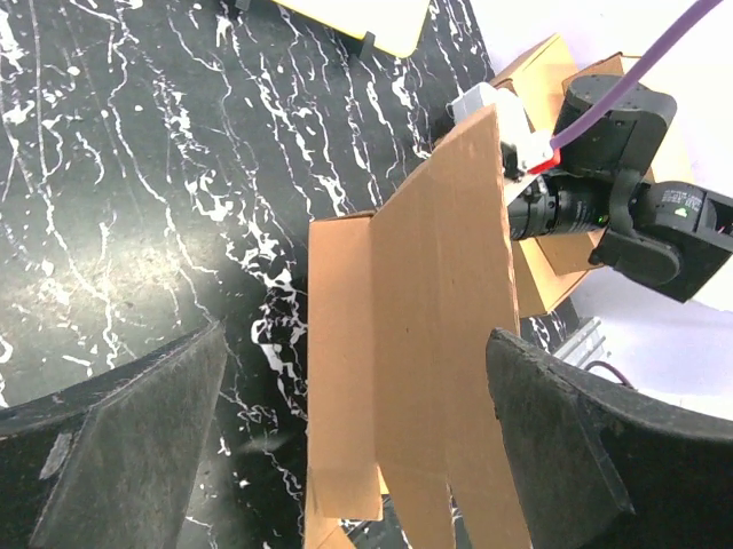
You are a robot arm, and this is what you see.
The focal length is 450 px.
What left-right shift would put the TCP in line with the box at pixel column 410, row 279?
right by 0.032 metres
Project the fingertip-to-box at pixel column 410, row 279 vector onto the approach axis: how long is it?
0.090 metres
